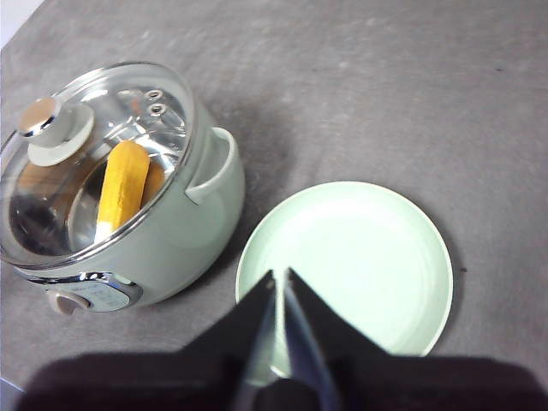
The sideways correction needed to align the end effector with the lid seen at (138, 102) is 15 cm left.
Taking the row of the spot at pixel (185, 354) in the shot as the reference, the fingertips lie above it.
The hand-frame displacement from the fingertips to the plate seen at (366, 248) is 9 cm right, 11 cm down and 23 cm forward.
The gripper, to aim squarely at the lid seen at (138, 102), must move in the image up.
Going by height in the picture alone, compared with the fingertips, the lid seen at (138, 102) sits higher.
